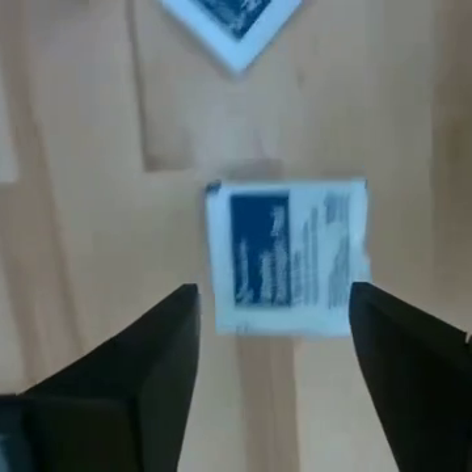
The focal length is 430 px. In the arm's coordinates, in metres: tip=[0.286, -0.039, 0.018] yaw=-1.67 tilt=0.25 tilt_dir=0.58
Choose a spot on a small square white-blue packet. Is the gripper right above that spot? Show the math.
Small square white-blue packet: at (289, 257)
Spot straight below the gripper: (289, 278)
Gap right in the picture ≈ -0.001 m
Gap up in the picture ≈ 0.007 m
Picture right, in the arm's axes = (cos(yaw), sin(yaw)) = (cos(-1.67), sin(-1.67)) = (-0.099, -0.995)
Picture up, in the arm's axes = (-sin(yaw), cos(yaw)) = (0.995, -0.099)
Move = gap right × picture right + gap up × picture up = -0.001 × (-0.099, -0.995) + 0.007 × (0.995, -0.099) = (0.007, 0.000) m
Target = tip + move = (0.286, -0.039) + (0.007, 0.000) = (0.293, -0.039) m
Length of the move = √(0.007² + 0.000²) = 0.007 m
Lined up (within 0.02 m)? 0.007 < 0.02, so yes
